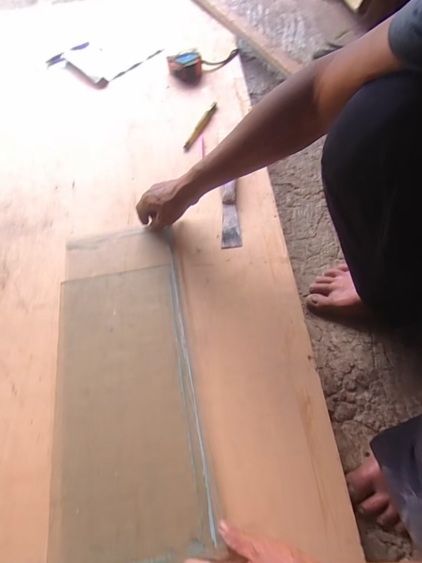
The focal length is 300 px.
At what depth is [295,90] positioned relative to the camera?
1.134 ft

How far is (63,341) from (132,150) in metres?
0.443

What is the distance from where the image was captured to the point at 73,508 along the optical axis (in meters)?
0.419

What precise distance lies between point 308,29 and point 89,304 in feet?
3.521

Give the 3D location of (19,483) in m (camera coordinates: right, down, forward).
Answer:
(-0.282, 0.299, 0.446)

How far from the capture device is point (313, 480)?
0.430m

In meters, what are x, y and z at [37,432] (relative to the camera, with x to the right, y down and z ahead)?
(-0.269, 0.234, 0.470)

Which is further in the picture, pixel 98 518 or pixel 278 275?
pixel 278 275

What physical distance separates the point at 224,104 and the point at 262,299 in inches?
20.31

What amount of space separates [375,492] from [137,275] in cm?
51.3

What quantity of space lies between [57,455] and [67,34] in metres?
1.057

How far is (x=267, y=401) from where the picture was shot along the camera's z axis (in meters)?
0.479

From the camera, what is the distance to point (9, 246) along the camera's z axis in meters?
0.609

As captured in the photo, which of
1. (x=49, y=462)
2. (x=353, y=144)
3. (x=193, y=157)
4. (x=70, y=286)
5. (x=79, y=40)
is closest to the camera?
(x=353, y=144)

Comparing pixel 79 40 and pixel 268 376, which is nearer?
pixel 268 376

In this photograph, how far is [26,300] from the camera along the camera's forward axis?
563mm

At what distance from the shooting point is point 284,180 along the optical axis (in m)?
0.713

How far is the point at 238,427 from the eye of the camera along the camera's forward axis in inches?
18.29

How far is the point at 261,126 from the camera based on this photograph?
38.2cm

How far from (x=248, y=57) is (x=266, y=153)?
664 millimetres

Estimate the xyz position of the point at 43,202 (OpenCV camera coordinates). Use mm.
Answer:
(-362, -171, 654)

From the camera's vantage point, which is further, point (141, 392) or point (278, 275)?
point (278, 275)

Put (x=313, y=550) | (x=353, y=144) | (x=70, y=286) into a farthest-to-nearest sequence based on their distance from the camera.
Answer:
(x=70, y=286)
(x=313, y=550)
(x=353, y=144)
